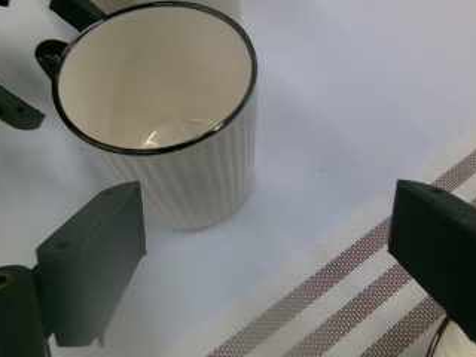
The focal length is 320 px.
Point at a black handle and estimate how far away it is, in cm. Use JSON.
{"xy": [48, 52], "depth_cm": 16.7}
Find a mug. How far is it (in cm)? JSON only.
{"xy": [153, 75], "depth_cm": 19.1}
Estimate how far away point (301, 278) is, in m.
0.187
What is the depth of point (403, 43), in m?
0.273
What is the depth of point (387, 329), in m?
0.173
